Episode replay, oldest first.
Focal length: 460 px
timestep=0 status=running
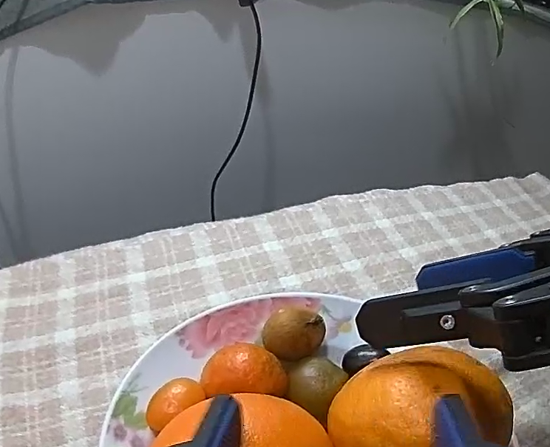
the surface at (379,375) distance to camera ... 0.154 meters
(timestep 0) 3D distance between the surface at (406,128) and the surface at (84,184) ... 0.388 meters
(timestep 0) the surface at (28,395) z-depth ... 0.206 meters
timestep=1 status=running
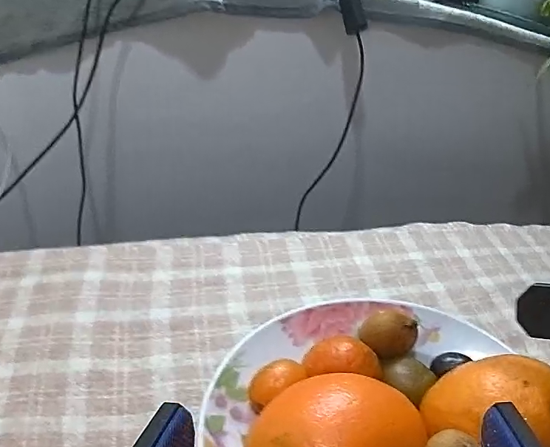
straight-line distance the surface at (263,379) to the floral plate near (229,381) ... 0.017 meters
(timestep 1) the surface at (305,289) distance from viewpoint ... 0.303 meters
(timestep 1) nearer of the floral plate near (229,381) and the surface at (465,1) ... The floral plate near (229,381)
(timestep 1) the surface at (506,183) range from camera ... 0.574 meters
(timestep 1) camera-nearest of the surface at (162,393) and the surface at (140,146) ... The surface at (162,393)
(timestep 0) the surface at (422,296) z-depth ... 0.148 meters
